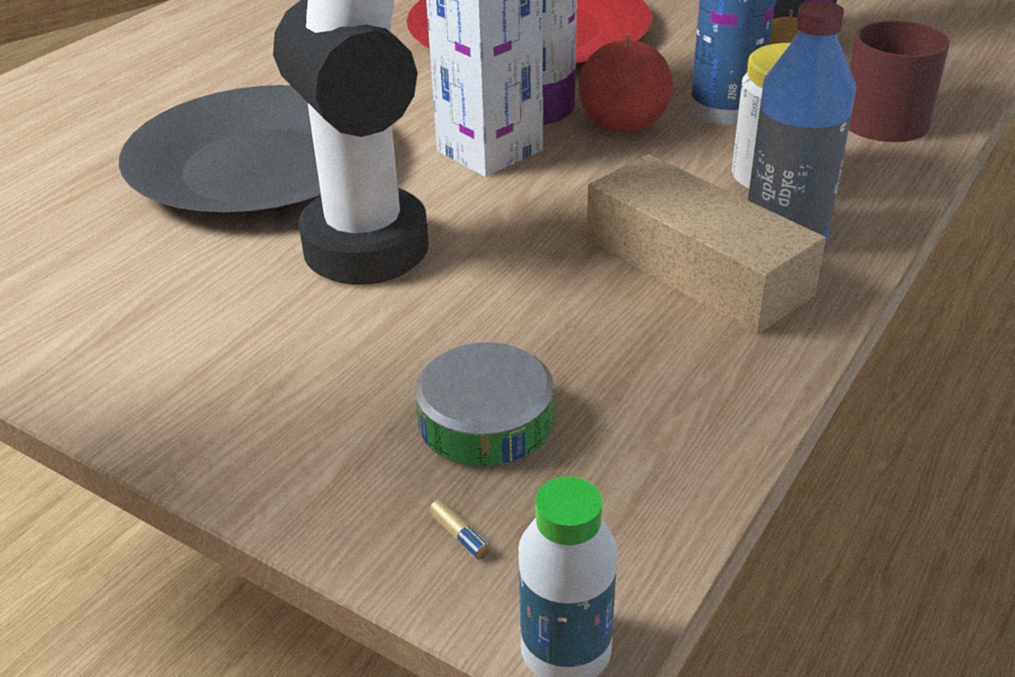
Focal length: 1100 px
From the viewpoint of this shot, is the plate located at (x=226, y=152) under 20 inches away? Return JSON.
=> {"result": false}
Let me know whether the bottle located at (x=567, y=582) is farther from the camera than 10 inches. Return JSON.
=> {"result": true}
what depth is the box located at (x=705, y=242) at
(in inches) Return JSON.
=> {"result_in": 29.8}
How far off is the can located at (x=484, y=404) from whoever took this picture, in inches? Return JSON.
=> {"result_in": 25.7}
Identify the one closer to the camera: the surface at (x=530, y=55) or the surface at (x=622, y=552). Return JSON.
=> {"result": "surface at (x=622, y=552)"}
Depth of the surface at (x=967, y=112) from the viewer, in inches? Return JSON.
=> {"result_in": 39.8}
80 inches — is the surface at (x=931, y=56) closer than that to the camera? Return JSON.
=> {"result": true}
